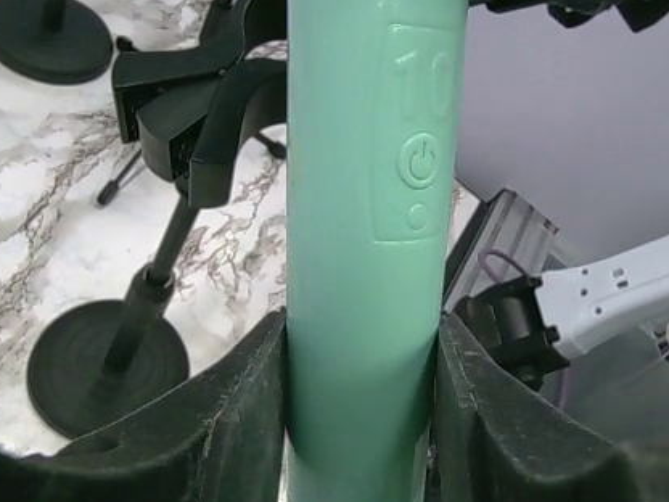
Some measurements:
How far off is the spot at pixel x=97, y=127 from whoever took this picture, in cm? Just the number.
58.6

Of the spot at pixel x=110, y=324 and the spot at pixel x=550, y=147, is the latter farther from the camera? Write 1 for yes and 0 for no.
1

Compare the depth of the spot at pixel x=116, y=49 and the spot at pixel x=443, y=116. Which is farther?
spot at pixel x=116, y=49

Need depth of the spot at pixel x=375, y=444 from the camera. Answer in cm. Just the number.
12.6

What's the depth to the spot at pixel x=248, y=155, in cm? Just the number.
65.0

